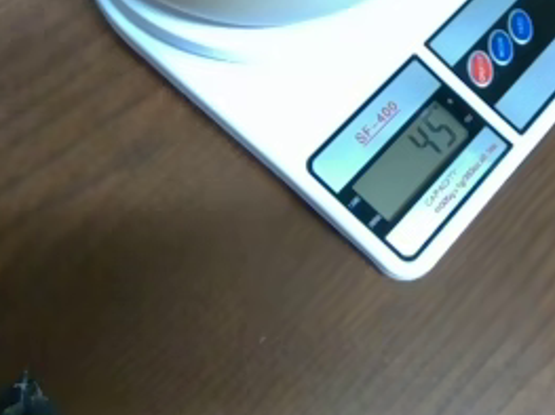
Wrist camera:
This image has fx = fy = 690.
**Is the point at <399, 291> in excess of 10 cm from the lens?
A) Yes
B) No**
A

**distance camera the point at <9, 165>
A) 28.5 cm
B) 16.2 cm**
A

**The point at <24, 171> is how far from the camera?
A) 28.4 cm
B) 49.9 cm
C) 16.1 cm**
A

**Is the point at <17, 184> at less than 40 cm from the camera?
A) No
B) Yes**
B

